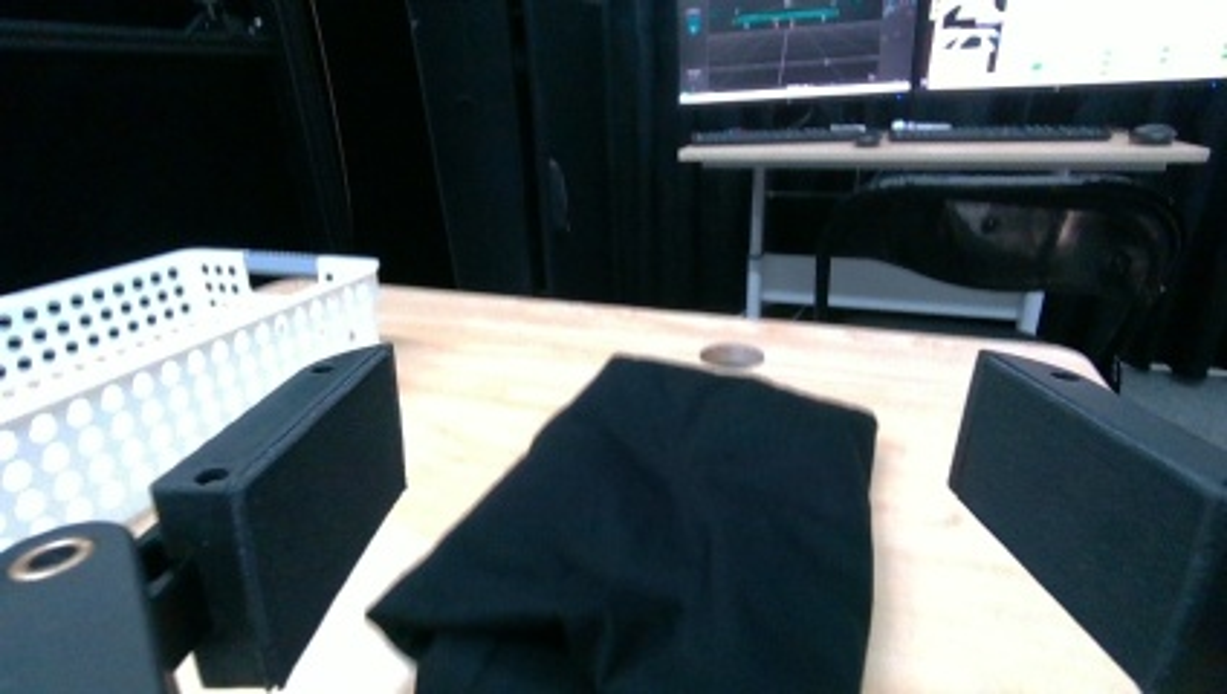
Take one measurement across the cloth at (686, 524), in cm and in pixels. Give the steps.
Actual size ≈ 17.1 cm
Edges: (458, 524), (869, 524)
Apparent size = 869 - 458 = 411 px
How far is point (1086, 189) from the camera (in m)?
0.731
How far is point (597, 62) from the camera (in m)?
2.059
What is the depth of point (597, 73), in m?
2.066
